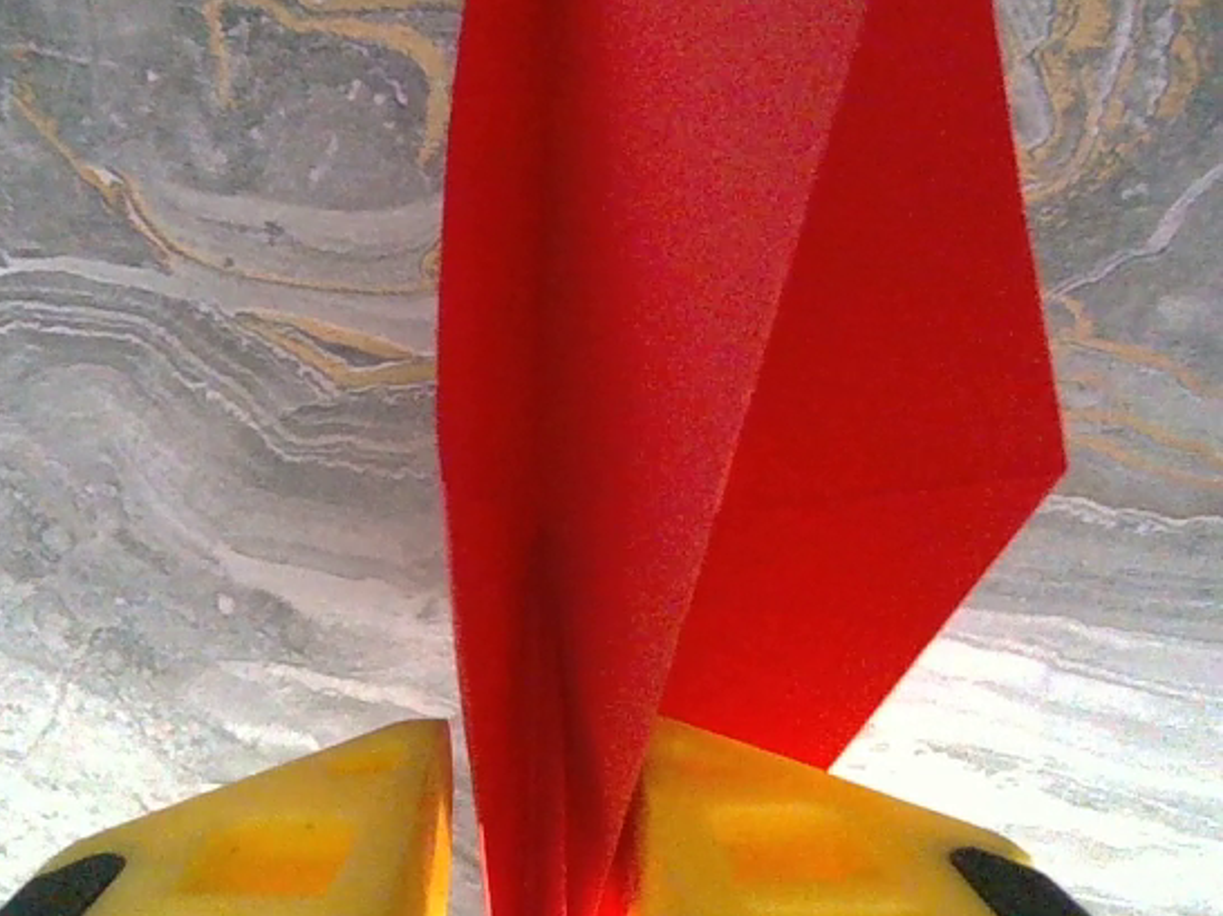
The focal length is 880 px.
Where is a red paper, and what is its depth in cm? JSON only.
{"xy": [677, 220], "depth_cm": 6.5}
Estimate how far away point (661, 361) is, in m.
0.068
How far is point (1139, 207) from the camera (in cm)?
9.8
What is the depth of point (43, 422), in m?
0.114
